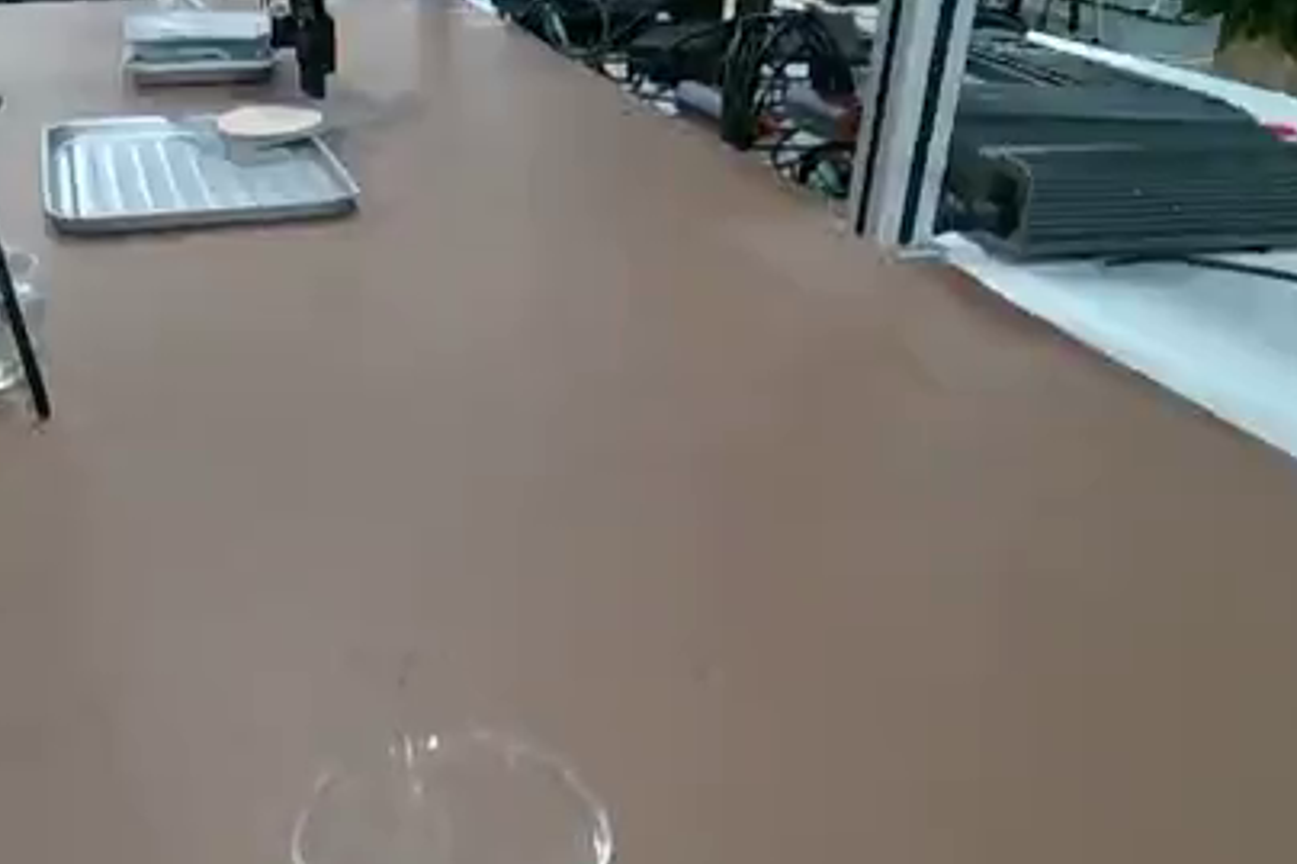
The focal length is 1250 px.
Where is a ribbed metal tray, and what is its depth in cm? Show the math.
Pixel: (130, 171)
Opposite edges: (42, 180), (337, 160)
Span in the image = √((337 − 42)² + (180 − 160)²) = 296 px
Real span ≈ 20.2 cm
Depth = focal length × real span ÷ span in the image = 1250 × 20.2 ÷ 296 = 85.3 cm
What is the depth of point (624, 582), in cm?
43.4
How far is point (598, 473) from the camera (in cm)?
50.3
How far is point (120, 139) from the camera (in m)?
0.953
